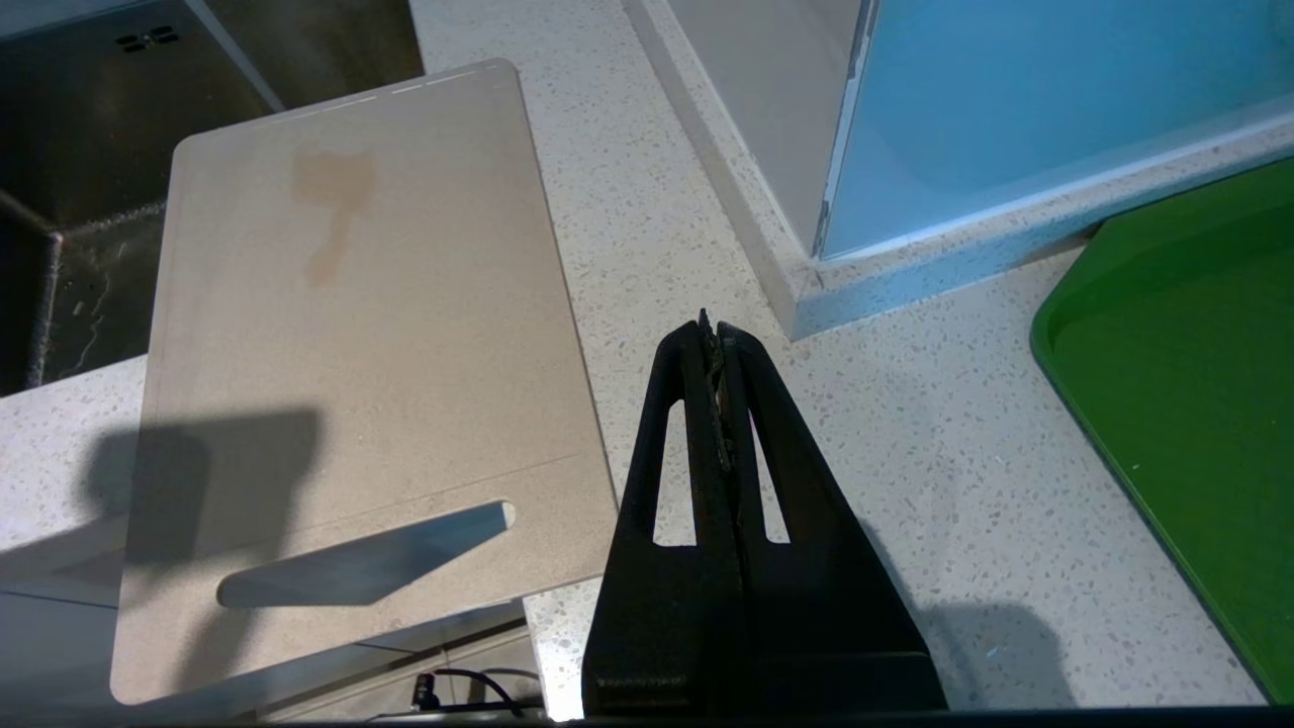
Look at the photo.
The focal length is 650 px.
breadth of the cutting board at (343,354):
25.7 cm
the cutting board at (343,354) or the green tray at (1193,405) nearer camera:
the green tray
